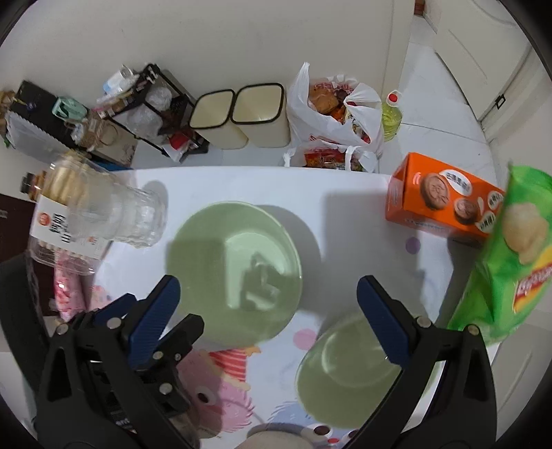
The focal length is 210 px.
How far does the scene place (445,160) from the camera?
74.3 centimetres

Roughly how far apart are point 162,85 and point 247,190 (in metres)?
0.819

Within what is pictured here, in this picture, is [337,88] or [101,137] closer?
[337,88]

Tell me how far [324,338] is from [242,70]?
2.962ft

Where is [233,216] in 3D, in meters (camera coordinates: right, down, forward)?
(-0.028, -0.001, 0.178)

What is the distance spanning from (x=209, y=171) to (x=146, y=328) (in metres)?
0.204

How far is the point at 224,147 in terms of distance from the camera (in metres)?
1.053

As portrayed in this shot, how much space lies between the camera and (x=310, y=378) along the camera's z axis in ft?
0.461

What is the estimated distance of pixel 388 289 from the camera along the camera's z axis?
0.547 ft

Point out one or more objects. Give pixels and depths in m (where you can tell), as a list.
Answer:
- white shopping bag (331,111): 0.768 m
- green crisp bag (511,256)
- smaller green bowl (345,376): 0.158 m
- orange box (445,200): 0.115 m

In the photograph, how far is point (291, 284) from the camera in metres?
0.195

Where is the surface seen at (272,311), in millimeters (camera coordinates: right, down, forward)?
(5, 90, 189)

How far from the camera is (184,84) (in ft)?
2.618

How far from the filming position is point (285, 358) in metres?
0.184

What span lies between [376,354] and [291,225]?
0.159 m

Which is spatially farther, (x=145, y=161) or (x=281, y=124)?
(x=145, y=161)

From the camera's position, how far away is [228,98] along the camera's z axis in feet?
2.729

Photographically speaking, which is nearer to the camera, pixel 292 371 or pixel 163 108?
pixel 292 371
